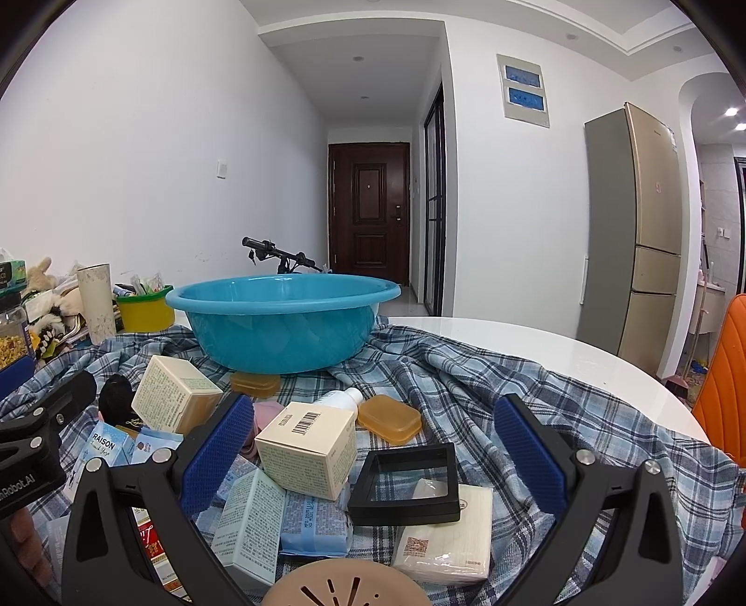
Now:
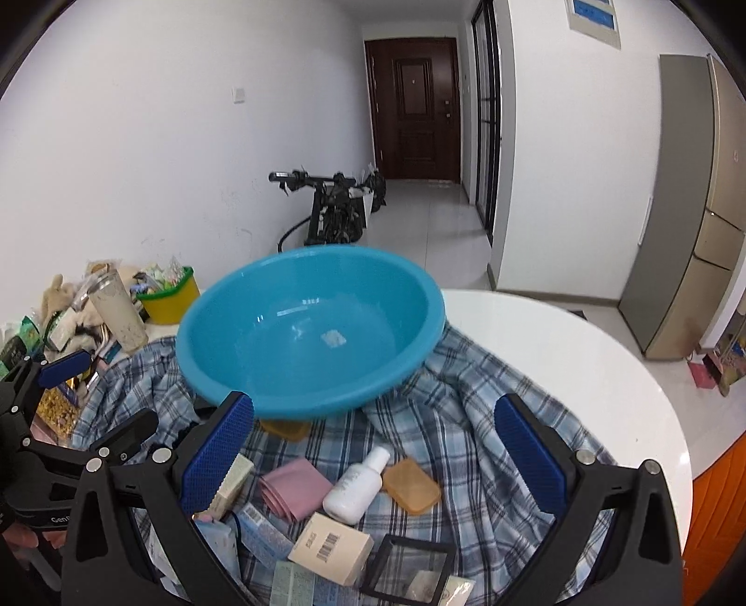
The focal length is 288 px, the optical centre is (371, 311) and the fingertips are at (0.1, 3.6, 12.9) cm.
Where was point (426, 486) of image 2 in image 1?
[404, 411]
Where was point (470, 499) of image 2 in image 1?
[452, 423]
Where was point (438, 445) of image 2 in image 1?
[408, 381]
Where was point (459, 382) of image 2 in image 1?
[420, 345]
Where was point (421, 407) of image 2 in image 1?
[387, 362]
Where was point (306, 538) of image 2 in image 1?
[279, 419]
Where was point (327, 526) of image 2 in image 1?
[305, 408]
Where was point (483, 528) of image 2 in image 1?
[476, 438]
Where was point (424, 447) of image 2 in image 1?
[396, 391]
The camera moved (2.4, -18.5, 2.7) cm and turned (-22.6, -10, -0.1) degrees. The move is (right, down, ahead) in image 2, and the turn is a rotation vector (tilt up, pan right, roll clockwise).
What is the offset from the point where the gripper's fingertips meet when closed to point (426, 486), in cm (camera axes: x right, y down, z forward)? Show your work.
In image 1: (404, 411)
Lens distortion: too large to triangulate
Depth ~ 24.3 cm
Right of the camera ~ 5.5 cm
Down from the camera ~ 17.4 cm
Offset = (right, down, depth) - fingertips = (5.5, 17.4, 24.3) - (0.1, 3.6, 12.9) = (5.4, 13.8, 11.4) cm
Would closing now pinch that exact spot? no
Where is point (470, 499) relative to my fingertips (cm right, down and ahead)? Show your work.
In image 1: (452, 423)
Lens distortion: too large to triangulate
Depth ~ 23.2 cm
Right of the camera ~ 10.0 cm
Down from the camera ~ 19.0 cm
Offset = (right, down, depth) - fingertips = (10.0, 19.0, 23.2) - (0.1, 3.6, 12.9) = (9.9, 15.4, 10.3) cm
Would closing now pinch that exact spot? no
